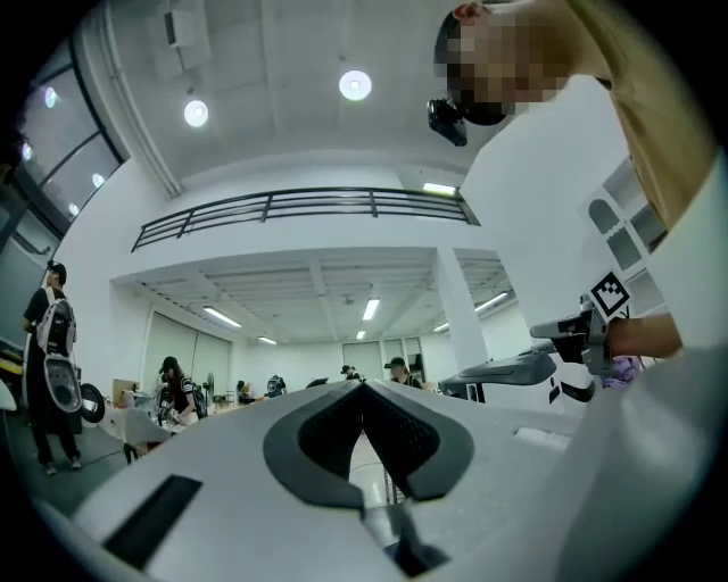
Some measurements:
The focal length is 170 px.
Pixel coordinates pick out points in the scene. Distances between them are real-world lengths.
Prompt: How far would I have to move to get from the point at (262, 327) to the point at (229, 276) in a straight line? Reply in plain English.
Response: It comes to 312 cm.

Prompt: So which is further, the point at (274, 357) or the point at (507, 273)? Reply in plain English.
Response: I think the point at (274, 357).

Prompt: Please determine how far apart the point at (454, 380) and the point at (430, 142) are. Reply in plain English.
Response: roughly 438 cm

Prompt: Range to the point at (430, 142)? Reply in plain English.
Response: Roughly 291 cm from the viewpoint.

